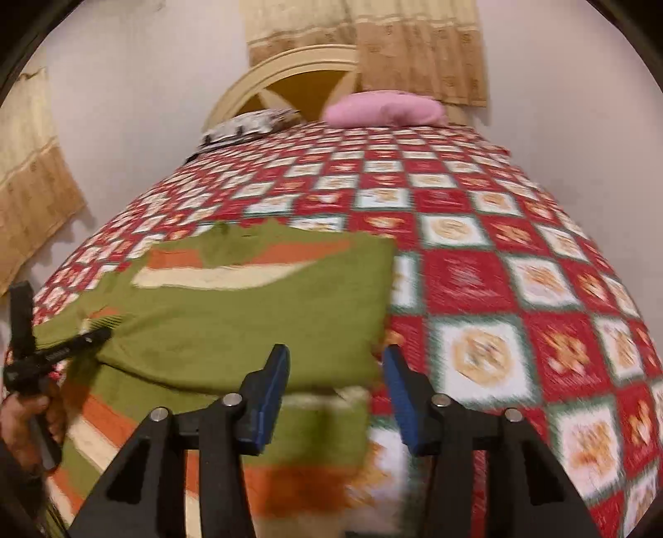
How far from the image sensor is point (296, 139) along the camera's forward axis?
96.9 cm

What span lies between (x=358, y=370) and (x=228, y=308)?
0.143 metres

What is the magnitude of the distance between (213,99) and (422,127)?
1538 millimetres

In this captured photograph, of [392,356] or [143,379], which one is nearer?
[392,356]

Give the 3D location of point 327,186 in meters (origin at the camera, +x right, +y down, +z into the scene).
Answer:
(-0.011, -0.190, 0.466)

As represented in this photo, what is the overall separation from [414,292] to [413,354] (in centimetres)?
6.6

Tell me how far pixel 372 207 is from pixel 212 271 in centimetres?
24.1

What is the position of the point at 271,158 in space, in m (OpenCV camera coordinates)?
(-0.205, -0.416, 0.750)

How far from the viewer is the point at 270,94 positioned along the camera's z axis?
132.2 centimetres

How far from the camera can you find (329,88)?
1.247 m

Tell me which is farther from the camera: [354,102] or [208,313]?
[354,102]

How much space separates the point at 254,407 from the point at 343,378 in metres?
0.097

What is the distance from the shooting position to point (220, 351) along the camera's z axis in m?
0.192

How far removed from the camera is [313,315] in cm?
20.8

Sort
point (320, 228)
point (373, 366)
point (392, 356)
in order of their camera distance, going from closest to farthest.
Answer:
point (392, 356) < point (373, 366) < point (320, 228)

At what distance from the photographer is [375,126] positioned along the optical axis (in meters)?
0.960

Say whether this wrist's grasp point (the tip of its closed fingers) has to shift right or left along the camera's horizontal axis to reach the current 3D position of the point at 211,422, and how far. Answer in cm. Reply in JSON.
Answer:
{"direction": "left", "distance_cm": 3.8}

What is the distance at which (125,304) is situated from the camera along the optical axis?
0.271 meters

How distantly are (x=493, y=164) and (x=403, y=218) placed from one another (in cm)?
43.1

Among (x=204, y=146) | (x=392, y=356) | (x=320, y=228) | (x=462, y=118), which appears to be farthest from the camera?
(x=204, y=146)

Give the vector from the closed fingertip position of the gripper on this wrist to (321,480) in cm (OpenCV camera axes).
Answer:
(-0.8, 7.7, -1.3)

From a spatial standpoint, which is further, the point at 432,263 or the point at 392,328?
the point at 432,263

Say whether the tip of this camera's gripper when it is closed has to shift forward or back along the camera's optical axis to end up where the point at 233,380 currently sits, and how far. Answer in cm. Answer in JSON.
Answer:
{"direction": "forward", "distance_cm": 3.8}

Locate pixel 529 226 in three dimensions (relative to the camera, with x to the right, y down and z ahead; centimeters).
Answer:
(28.6, -8.6, 28.6)

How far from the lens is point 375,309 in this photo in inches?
8.22

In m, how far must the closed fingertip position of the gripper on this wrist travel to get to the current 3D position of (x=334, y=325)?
0.067

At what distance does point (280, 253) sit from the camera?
297mm
